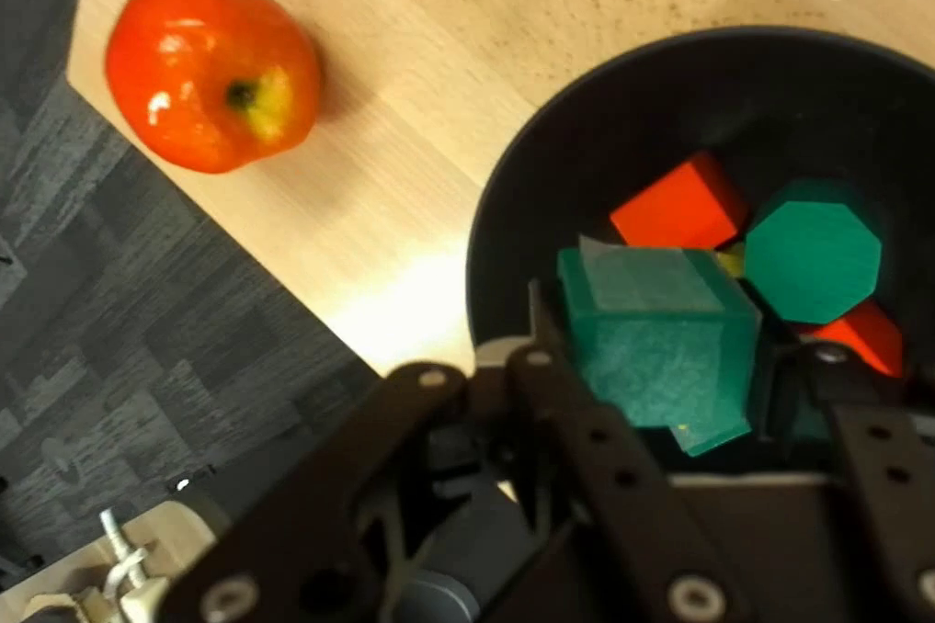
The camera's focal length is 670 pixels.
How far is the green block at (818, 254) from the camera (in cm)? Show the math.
Real span ≈ 3.9 cm
Opposite edges: (772, 200), (858, 302)
Span in the image = √((858 − 772)² + (302 − 200)²) = 133 px
Distance from the camera = focal length × real span ÷ span in the image = 670 × 3.9 ÷ 133 = 19.6 cm
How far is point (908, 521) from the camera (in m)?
0.076
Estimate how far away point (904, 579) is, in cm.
6.8
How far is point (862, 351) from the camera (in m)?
0.205
